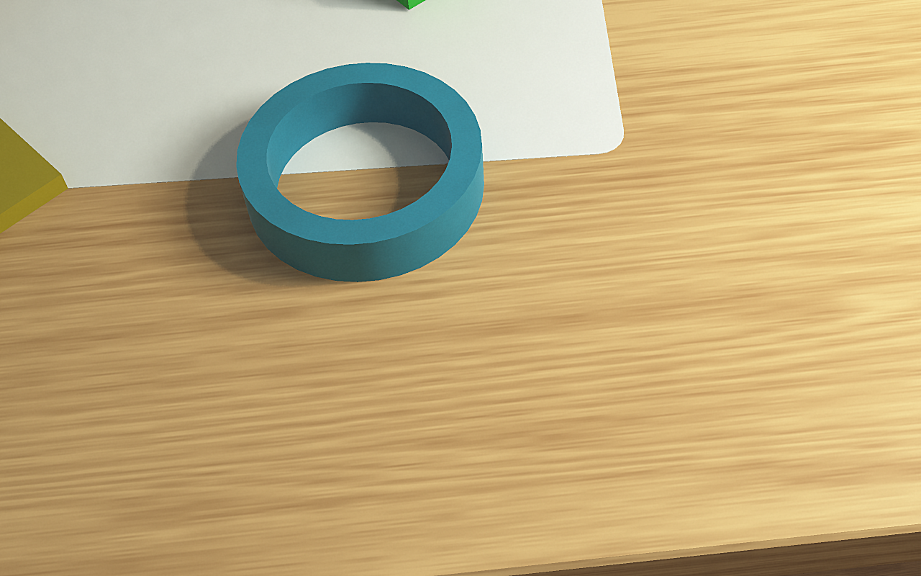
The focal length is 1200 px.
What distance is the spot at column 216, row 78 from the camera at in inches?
21.8 inches
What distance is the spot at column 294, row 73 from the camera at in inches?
21.8 inches
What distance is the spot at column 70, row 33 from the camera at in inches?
22.8 inches
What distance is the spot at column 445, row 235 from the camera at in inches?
18.9 inches
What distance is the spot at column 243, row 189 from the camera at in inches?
18.9 inches
